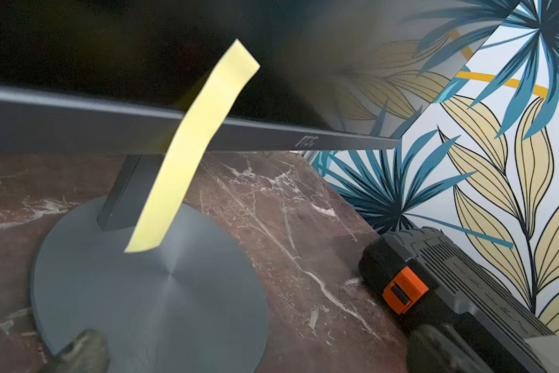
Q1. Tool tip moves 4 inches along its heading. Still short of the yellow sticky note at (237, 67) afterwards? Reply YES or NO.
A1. NO

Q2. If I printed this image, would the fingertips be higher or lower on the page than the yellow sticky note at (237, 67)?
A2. lower

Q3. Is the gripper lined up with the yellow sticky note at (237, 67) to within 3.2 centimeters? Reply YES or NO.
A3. NO

